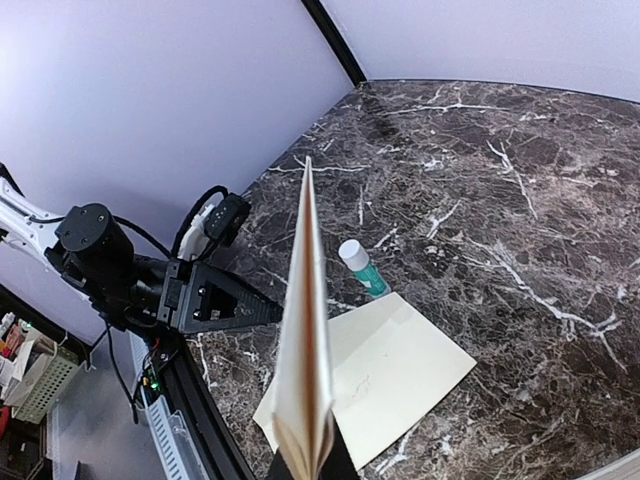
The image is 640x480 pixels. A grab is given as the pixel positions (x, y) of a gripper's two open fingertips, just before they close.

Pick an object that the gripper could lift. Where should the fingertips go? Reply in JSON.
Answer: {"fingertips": [[347, 282], [381, 257]]}

